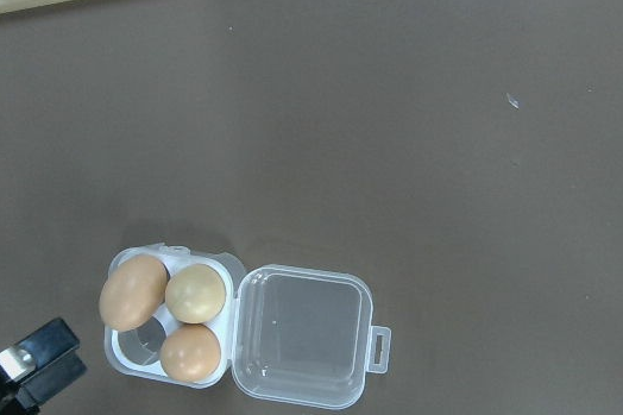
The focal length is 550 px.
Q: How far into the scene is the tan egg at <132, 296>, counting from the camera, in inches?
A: 15.9 in
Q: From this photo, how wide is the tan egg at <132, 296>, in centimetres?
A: 5.9 cm
